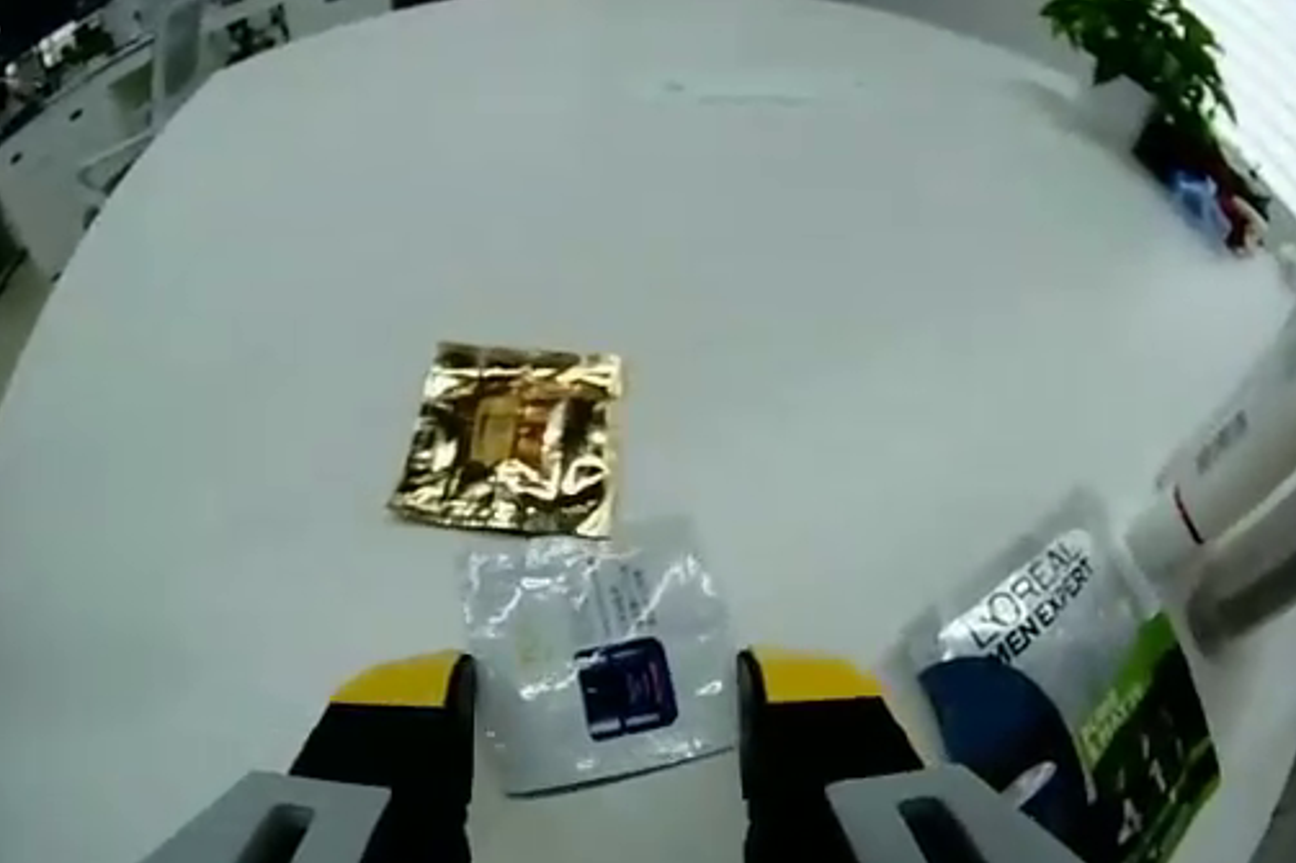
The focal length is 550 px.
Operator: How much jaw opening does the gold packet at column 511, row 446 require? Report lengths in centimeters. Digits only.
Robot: 6.1
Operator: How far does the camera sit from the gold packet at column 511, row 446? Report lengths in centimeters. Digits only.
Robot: 16.0
